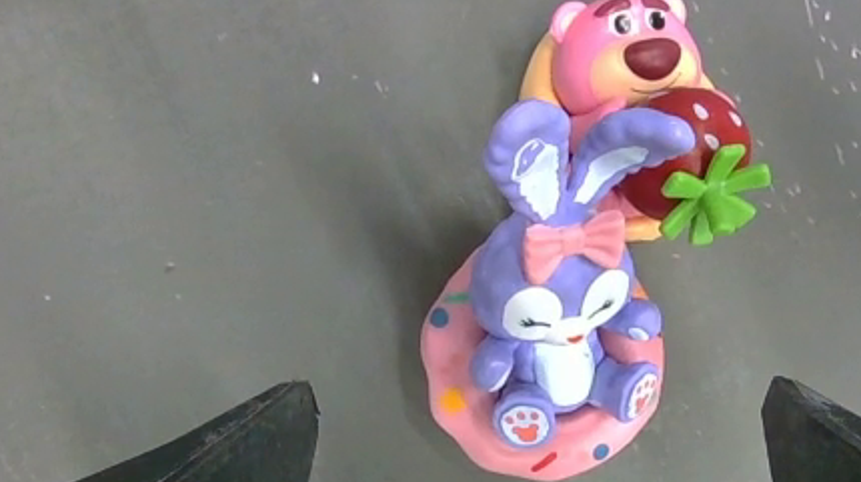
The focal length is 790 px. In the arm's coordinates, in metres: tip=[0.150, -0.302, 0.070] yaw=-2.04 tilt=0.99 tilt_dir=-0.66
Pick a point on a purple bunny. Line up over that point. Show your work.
Purple bunny: pixel (549, 289)
Going straight down, the gripper lands at: (504, 398)
Offset right in the picture ≈ 0.005 m
Offset up in the picture ≈ 0.023 m
Picture right, in the arm's axes = (cos(yaw), sin(yaw)) = (cos(-2.04), sin(-2.04)) = (-0.452, -0.892)
Picture up, in the arm's axes = (-sin(yaw), cos(yaw)) = (0.892, -0.452)
Move = offset right × picture right + offset up × picture up = 0.005 × (-0.452, -0.892) + 0.023 × (0.892, -0.452) = (0.018, -0.015) m
Goal = tip + move = (0.150, -0.302) + (0.018, -0.015) = (0.168, -0.317) m
Distance to move = √(0.018² + (-0.015)²) = 0.023 m
Lined up already (within 0.02 m)? 0.023 ≥ 0.02, so no
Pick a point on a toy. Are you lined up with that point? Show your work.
Toy: pixel (691, 191)
Going straight down, the gripper lands at: (504, 398)
Offset right in the picture ≈ 0.035 m
Offset up in the picture ≈ 0.044 m
Picture right, in the arm's axes = (cos(yaw), sin(yaw)) = (cos(-2.04), sin(-2.04)) = (-0.452, -0.892)
Picture up, in the arm's axes = (-sin(yaw), cos(yaw)) = (0.892, -0.452)
Move = offset right × picture right + offset up × picture up = 0.035 × (-0.452, -0.892) + 0.044 × (0.892, -0.452) = (0.023, -0.051) m
Goal = tip + move = (0.150, -0.302) + (0.023, -0.051) = (0.173, -0.353) m
Distance to move = √(0.023² + (-0.051)²) = 0.056 m
Lined up (within 0.02 m)? 0.056 ≥ 0.02, so no
